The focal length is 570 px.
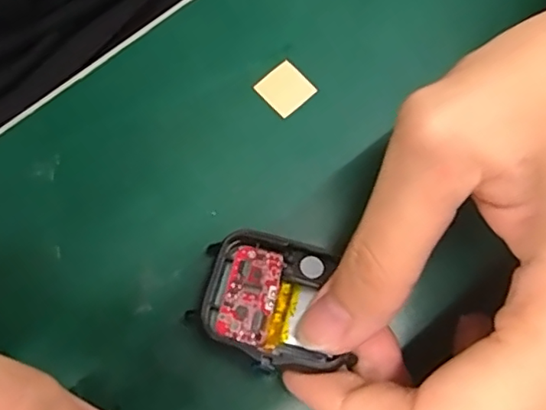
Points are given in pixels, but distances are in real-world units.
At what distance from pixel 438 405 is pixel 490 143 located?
0.059m

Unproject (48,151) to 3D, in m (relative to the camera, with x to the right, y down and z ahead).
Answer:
(-0.073, -0.018, 0.186)

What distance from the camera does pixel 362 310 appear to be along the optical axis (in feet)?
0.484

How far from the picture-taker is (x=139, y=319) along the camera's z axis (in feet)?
0.569

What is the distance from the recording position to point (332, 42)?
0.195 m

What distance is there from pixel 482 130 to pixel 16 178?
5.54 inches

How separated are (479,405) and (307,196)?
0.084 m

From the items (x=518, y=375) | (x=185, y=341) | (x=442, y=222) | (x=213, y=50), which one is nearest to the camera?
(x=518, y=375)

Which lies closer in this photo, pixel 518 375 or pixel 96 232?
pixel 518 375

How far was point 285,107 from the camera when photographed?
18.9 centimetres

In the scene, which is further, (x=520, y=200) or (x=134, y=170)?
(x=134, y=170)

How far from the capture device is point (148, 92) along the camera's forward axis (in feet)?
0.622

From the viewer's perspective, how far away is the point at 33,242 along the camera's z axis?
177mm

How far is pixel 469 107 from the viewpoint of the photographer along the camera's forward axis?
129mm

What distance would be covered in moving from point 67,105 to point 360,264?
112mm

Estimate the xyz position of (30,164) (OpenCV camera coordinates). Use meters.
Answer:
(-0.078, -0.013, 0.184)

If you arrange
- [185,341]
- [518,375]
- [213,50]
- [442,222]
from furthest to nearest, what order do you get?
[213,50] > [185,341] > [442,222] > [518,375]

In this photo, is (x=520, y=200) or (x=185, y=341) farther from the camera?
(x=185, y=341)

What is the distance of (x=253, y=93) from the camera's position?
19.1 cm

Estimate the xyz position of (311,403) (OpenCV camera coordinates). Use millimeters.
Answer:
(10, 53, 152)

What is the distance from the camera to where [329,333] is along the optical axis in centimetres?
15.3

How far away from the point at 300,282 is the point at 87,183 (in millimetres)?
76

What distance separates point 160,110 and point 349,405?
0.359ft
